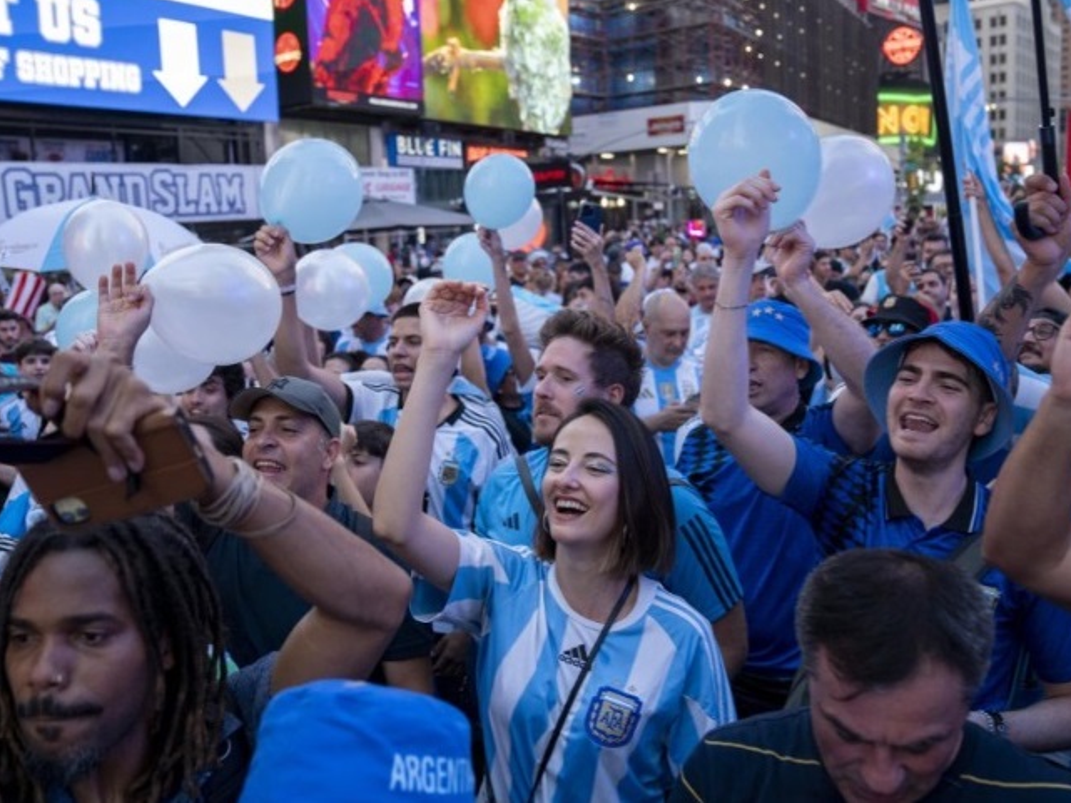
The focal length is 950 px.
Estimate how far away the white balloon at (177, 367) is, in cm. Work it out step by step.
Edges: (138, 341), (203, 382)
Physical size ≈ 28.5 cm
Apparent size = √((203 − 138)² + (382 − 341)²) = 77 px
Depth = focal length × physical size ÷ apparent size = 950 × 28.5 ÷ 77 = 351.6 cm
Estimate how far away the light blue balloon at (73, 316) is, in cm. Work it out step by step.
Edges: (94, 291), (59, 348)
Physical size ≈ 29.8 cm
Apparent size = √((94 − 59)² + (348 − 291)²) = 67 px
Depth = focal length × physical size ÷ apparent size = 950 × 29.8 ÷ 67 = 422.5 cm
